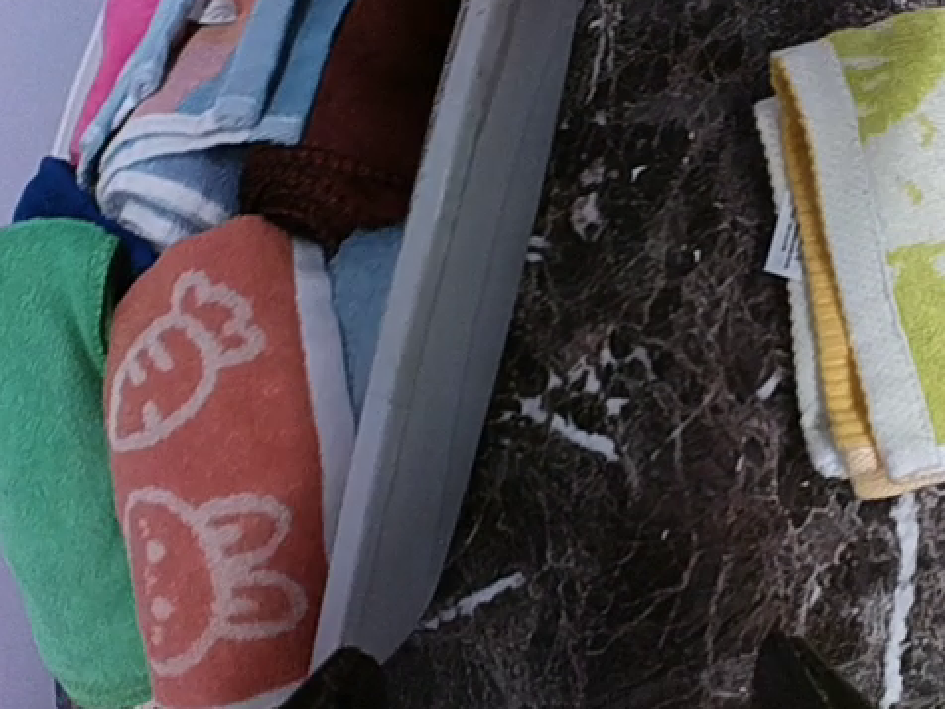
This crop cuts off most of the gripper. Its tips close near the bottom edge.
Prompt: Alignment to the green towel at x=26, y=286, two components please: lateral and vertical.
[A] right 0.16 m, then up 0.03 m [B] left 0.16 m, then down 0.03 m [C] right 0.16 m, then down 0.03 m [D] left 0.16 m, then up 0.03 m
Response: [D]

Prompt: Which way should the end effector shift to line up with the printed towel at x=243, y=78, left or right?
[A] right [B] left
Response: [B]

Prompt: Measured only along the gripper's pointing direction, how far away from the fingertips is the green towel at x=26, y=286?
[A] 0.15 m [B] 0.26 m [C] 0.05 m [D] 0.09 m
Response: [D]

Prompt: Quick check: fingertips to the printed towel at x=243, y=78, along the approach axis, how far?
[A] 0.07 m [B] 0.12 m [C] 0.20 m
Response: [B]

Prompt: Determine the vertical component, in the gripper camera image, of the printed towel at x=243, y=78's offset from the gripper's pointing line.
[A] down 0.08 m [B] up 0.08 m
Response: [B]

